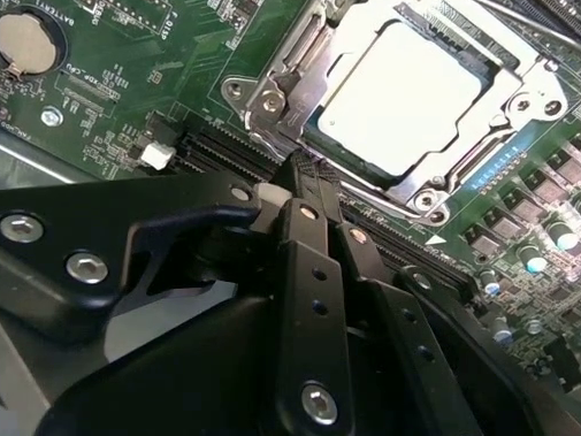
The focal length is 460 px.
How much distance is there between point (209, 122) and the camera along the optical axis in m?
0.164

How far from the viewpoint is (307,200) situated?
5.13 inches

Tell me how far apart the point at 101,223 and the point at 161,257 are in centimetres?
1.8

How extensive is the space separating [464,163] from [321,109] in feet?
0.184

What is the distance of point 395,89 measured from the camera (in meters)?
0.147

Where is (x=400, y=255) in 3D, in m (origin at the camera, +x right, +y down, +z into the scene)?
(0.047, 0.016, 0.196)

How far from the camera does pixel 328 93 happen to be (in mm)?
150

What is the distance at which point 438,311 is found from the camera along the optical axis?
110 millimetres

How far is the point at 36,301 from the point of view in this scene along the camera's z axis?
0.210 ft

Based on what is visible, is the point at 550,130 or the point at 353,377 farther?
the point at 550,130

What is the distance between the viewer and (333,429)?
0.061 meters

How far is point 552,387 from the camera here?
0.229m

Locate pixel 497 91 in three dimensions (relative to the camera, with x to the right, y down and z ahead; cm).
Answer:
(6.7, -4.1, 14.8)

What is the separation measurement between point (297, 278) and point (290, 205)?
1.36 inches

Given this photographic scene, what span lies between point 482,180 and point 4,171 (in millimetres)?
176

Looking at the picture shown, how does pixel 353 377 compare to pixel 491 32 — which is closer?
pixel 353 377

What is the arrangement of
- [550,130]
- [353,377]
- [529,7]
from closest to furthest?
[353,377] → [529,7] → [550,130]
